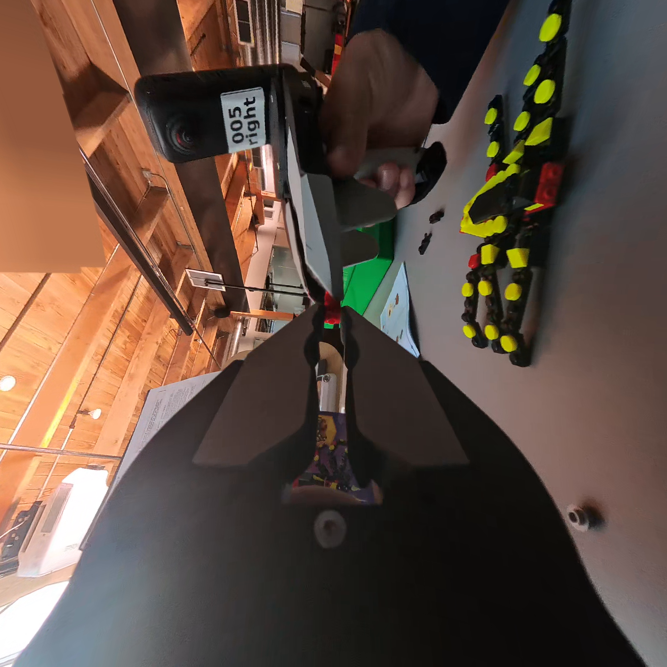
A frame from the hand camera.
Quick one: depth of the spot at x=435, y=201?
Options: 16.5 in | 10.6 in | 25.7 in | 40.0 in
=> 10.6 in
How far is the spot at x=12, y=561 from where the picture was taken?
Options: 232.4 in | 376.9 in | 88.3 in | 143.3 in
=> 88.3 in
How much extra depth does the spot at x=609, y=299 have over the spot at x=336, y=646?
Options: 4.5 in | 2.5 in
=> 2.5 in
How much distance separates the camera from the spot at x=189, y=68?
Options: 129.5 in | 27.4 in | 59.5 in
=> 129.5 in
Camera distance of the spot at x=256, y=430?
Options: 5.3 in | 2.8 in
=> 2.8 in
